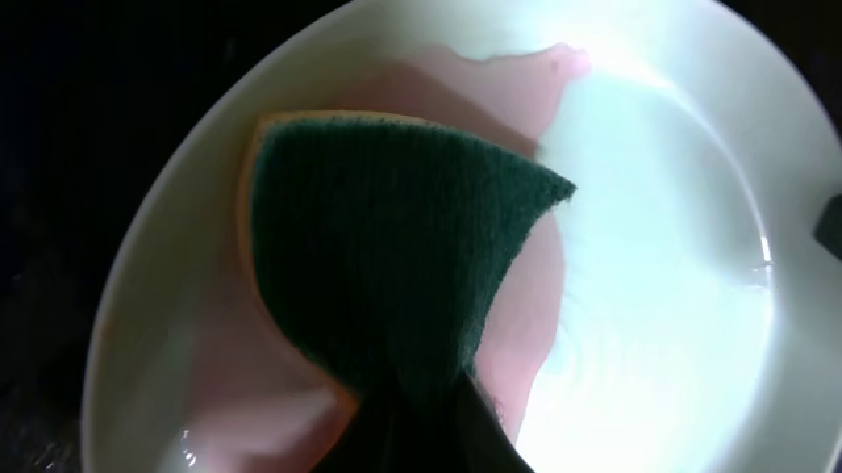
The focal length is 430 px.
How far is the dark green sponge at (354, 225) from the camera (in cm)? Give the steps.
Real size: about 5.7 cm
Opposite edges: (255, 169), (489, 303)
Size in pixels = sqrt((489 - 255)^2 + (303 - 169)^2) = 270 px
Distance = focal length * real size / size in pixels = 430 * 5.7 / 270 = 9.1 cm
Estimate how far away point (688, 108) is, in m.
0.12
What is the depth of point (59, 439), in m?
0.09
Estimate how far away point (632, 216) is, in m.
0.11
